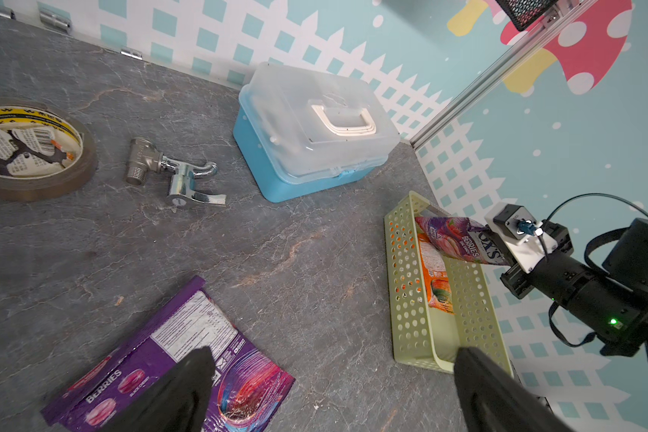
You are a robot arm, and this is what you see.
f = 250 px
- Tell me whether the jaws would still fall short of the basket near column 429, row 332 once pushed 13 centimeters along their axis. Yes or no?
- Yes.
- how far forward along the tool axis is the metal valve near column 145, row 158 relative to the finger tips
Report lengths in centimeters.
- 23.6 centimeters.
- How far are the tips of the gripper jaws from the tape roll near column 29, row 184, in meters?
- 0.321 meters.
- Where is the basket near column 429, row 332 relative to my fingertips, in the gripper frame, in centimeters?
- 14.2 centimeters right, 21.0 centimeters down and 19.4 centimeters forward.
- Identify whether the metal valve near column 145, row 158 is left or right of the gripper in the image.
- Left.
